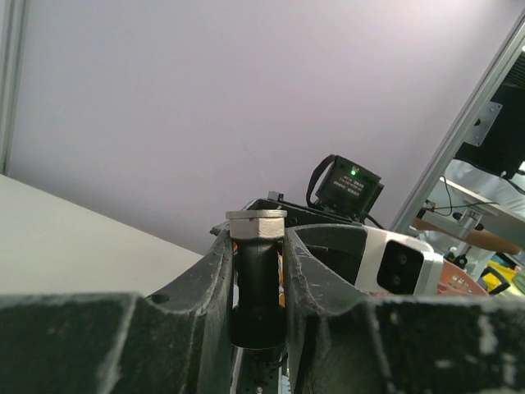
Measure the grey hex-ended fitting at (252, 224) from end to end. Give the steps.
Real size ~ 2.2 cm
Endpoints: (230, 224), (284, 224)
Size in the image = 284 - 230 = 54 px
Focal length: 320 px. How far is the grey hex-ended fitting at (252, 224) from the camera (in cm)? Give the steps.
Depth = focal length * real size / size in the image = 320 * 2.2 / 54 = 13.0 cm
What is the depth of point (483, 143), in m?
0.83
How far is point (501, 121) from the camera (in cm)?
80.0
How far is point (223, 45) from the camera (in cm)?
71.8
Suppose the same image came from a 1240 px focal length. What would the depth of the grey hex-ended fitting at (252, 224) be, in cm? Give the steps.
Depth = focal length * real size / size in the image = 1240 * 2.2 / 54 = 50.5 cm
